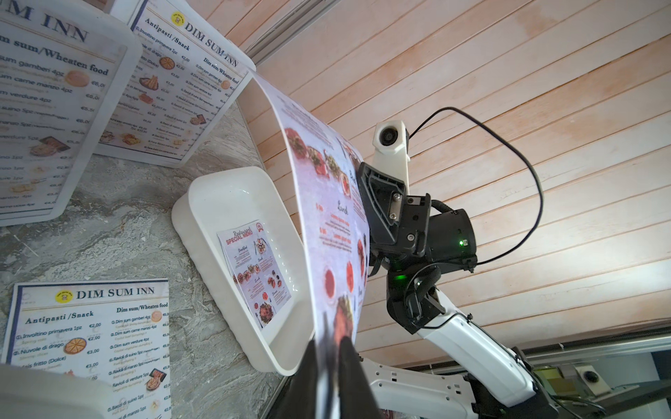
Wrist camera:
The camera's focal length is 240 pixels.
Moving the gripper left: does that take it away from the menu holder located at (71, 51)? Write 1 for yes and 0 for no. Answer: 0
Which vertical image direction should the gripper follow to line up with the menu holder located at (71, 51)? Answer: up
